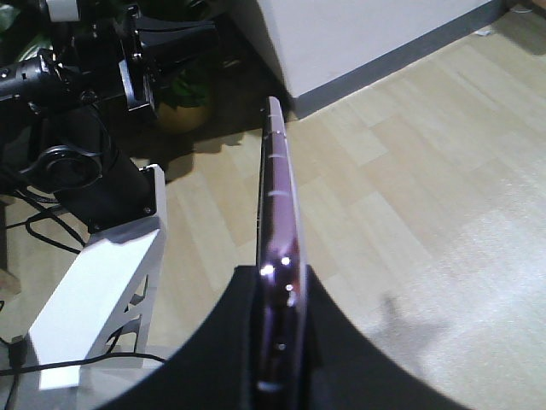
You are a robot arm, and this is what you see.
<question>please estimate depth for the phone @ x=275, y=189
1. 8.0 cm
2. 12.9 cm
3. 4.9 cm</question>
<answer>2</answer>
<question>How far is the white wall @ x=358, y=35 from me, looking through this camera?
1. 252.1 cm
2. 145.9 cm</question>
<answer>2</answer>
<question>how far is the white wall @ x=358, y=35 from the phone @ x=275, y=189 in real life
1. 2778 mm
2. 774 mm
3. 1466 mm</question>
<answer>3</answer>
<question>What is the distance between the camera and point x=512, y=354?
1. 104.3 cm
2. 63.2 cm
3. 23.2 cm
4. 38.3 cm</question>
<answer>1</answer>
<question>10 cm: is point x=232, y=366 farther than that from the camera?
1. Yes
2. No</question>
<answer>2</answer>
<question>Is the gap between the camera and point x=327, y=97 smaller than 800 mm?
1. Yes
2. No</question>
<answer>2</answer>
